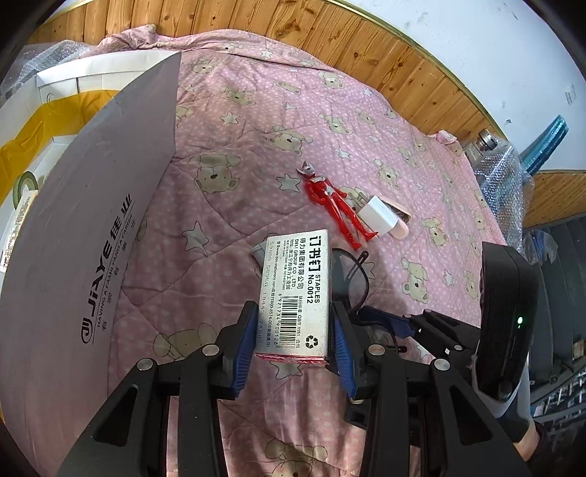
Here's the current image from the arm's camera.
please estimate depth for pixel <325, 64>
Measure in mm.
405 mm
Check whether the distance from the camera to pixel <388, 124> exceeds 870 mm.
nope
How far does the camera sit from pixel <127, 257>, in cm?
15.0 cm
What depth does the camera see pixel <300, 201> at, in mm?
243 mm
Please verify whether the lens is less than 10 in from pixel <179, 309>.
yep
